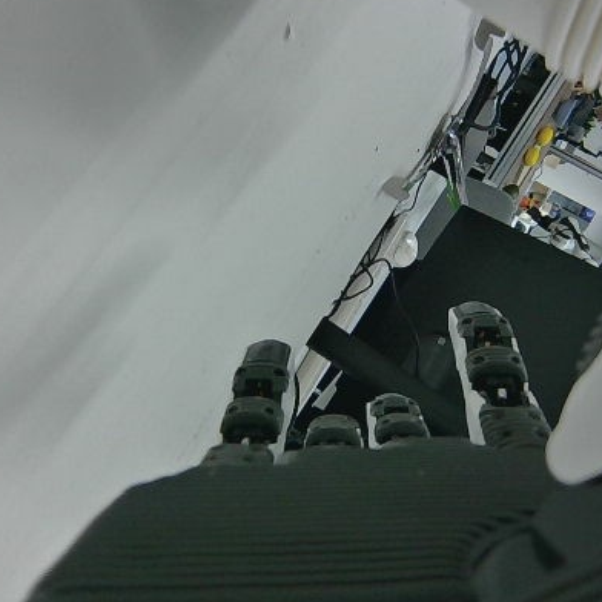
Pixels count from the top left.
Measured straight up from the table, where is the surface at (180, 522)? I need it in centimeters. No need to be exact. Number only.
11

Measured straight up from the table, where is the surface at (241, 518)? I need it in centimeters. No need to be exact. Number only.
11

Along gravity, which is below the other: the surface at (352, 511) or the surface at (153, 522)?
surface at (153, 522)

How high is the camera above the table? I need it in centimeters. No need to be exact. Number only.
13

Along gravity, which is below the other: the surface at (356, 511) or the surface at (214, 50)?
surface at (214, 50)

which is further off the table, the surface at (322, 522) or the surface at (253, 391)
surface at (322, 522)

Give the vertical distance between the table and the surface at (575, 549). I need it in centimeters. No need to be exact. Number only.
15

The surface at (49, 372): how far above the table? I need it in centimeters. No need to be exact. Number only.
0

